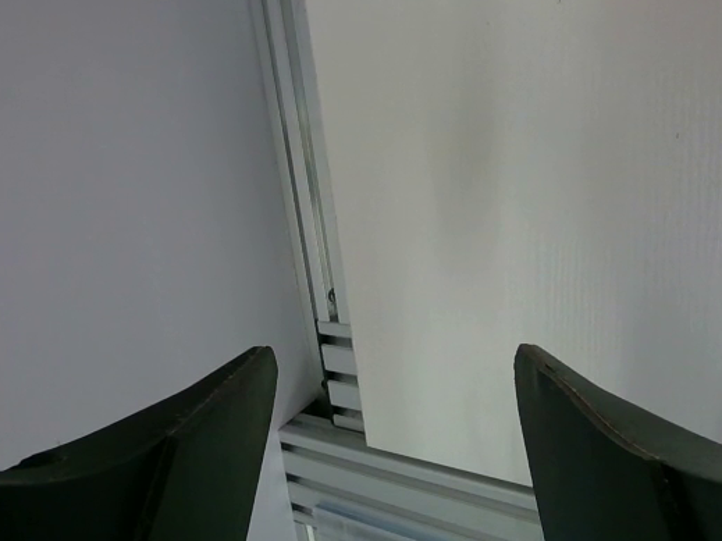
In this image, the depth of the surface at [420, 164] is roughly 29.2 cm.
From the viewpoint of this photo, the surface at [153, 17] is 31.3 cm away.
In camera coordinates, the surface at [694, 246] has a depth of 23.1 cm.
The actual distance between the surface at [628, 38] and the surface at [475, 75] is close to 6.9 cm.
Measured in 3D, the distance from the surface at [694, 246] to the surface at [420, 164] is 13.8 cm.
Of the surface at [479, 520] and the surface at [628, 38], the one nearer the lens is the surface at [628, 38].
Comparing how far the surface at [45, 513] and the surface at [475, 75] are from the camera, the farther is the surface at [475, 75].
